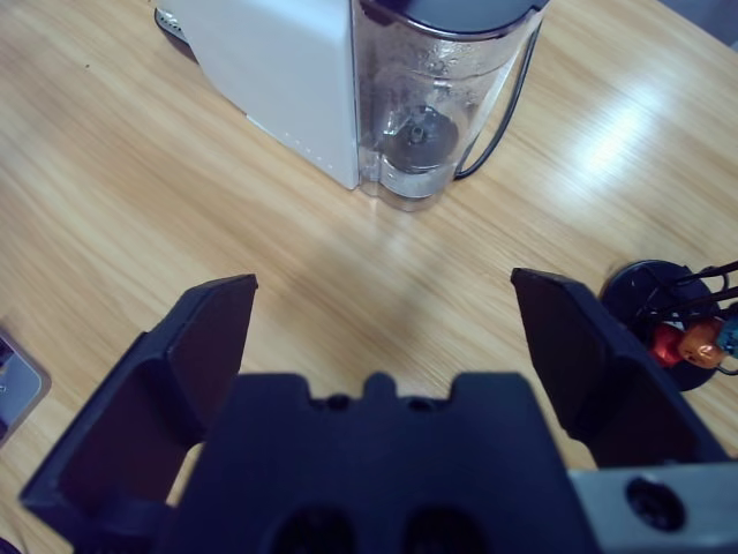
**What's the depth of the spot at pixel column 333, row 84 in this frame in inches?**
7.7 inches

**Tell me the distance between the camera and the spot at pixel column 573, row 412. Measure in inches.**
3.3 inches

**distance the spot at pixel column 40, row 233 and the spot at pixel column 612, row 227
Measure in inches.**
19.7 inches

**Give me the depth of the spot at pixel column 612, row 227. Measure in inches.**
12.1 inches

**Distance of the spot at pixel column 40, row 233 from the lens in inches?**
11.2 inches

**How long would a straight line from the spot at pixel column 720, row 173 to the spot at pixel column 31, row 136 be in inches?**
26.0 inches

